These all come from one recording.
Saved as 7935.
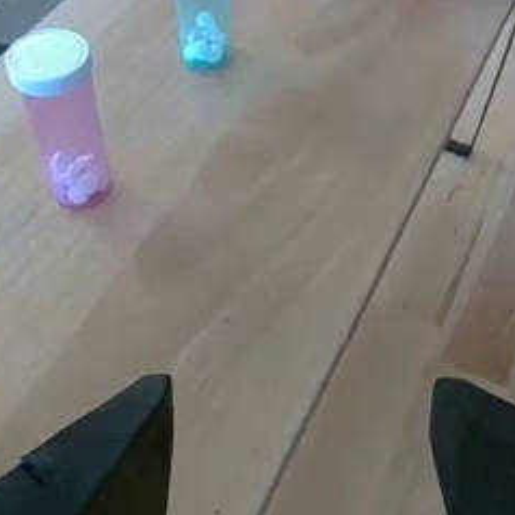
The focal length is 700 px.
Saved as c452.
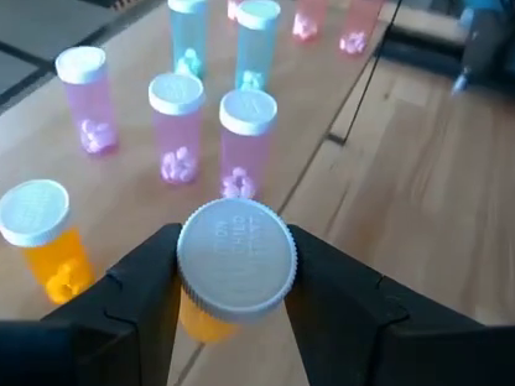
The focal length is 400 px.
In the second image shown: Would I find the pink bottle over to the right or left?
Left.
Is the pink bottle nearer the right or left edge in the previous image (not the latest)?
Left.
